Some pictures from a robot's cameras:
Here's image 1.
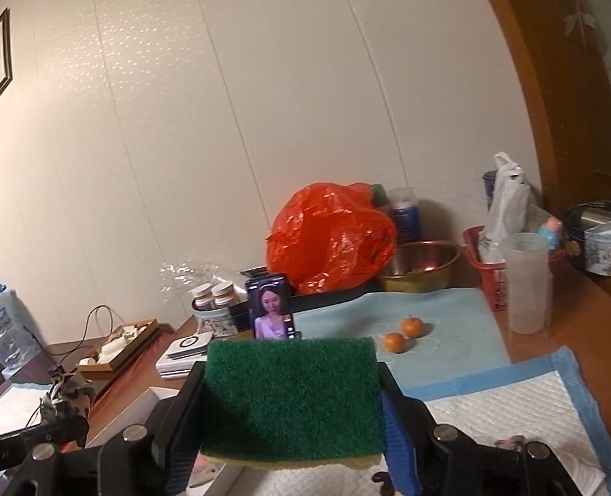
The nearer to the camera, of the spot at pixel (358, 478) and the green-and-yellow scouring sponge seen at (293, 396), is the green-and-yellow scouring sponge seen at (293, 396).
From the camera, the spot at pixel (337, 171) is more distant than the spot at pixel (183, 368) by 275 millimeters.
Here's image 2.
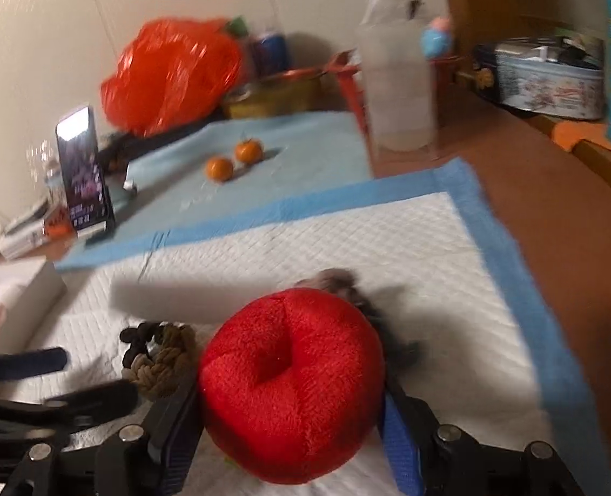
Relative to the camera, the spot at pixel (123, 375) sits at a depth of 186 millimeters.
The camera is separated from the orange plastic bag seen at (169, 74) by 474 millimeters.
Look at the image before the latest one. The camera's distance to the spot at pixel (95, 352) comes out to 971 millimeters.
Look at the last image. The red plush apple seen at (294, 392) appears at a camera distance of 86 millimeters.
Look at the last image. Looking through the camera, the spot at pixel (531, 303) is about 162 millimeters away.
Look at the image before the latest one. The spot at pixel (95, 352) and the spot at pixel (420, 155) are 1212 millimeters apart.
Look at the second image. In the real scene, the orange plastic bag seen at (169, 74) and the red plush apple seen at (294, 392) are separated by 560 millimeters, point to point.
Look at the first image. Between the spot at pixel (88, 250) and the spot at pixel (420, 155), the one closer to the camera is the spot at pixel (420, 155).
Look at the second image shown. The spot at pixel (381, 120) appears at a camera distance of 331 millimeters.
